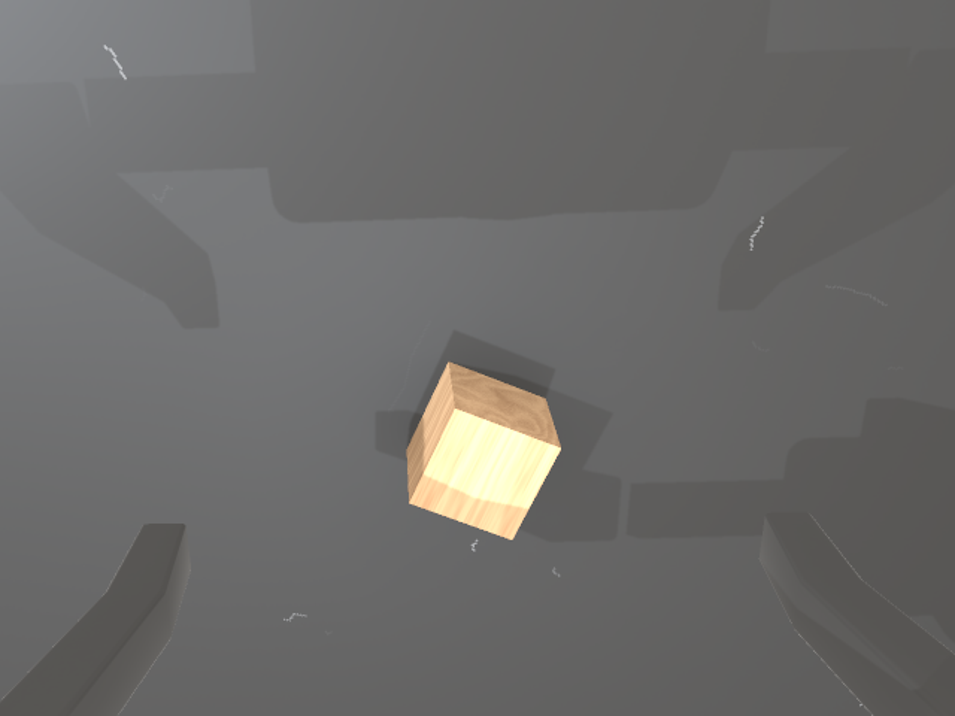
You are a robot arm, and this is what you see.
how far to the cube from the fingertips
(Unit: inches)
around 1.7 inches
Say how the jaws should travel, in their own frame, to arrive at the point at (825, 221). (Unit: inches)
right: 3.1 inches, up: 1.4 inches, forward: 2.7 inches
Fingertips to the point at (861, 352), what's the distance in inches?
around 4.5 inches
